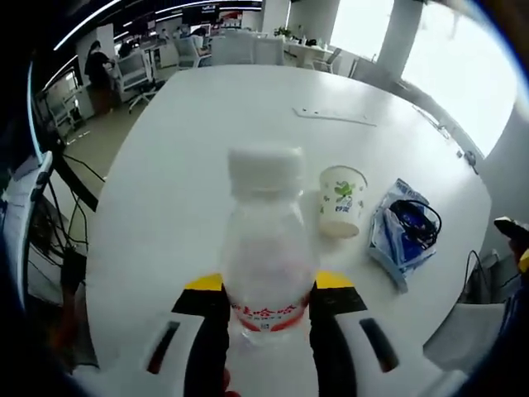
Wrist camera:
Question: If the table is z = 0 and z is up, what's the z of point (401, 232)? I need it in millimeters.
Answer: 44 millimeters

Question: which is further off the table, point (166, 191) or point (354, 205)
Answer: point (354, 205)

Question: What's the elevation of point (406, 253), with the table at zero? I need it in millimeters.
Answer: 27 millimeters

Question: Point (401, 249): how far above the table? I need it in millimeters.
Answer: 30 millimeters

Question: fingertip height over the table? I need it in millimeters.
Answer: 79 millimeters

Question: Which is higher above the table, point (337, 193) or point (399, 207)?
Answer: point (337, 193)

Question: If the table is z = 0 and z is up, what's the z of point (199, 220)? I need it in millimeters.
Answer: 0 millimeters

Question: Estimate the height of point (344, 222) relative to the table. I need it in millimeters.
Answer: 47 millimeters

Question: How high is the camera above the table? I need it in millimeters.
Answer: 210 millimeters

